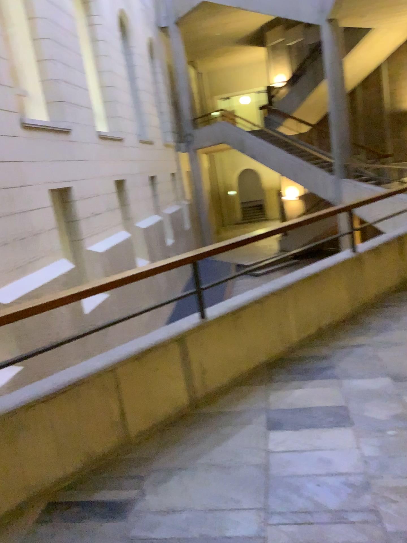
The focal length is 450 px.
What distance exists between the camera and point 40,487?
2.20 meters

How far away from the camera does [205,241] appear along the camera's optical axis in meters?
3.20

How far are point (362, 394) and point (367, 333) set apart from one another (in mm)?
945

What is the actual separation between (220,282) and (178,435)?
48.1 inches

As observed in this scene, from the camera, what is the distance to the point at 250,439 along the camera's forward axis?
7.81 ft

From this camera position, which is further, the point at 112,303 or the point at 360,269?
the point at 360,269

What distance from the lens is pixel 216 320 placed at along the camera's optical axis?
2975mm

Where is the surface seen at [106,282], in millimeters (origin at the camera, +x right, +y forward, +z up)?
(-521, 2432, -89)

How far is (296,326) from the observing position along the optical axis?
139 inches

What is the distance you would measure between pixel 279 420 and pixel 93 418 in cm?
102

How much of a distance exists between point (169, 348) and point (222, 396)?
19.1 inches

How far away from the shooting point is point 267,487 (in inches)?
79.1

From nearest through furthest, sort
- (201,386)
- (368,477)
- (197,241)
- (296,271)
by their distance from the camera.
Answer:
(368,477) → (201,386) → (197,241) → (296,271)

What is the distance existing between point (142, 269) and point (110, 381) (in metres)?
0.65

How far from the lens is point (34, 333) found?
228 cm

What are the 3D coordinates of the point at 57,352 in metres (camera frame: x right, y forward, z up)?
(-0.76, 2.37, -0.45)

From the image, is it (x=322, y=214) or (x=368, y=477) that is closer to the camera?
(x=368, y=477)

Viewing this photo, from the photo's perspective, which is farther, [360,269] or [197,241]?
[360,269]

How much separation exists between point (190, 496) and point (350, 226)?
2861 mm

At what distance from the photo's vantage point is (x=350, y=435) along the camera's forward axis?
2.28 meters

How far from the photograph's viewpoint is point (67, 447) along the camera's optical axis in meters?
2.30

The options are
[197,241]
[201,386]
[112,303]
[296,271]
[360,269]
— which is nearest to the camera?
[112,303]

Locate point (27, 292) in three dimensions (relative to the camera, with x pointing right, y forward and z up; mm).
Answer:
(-875, 2252, -136)
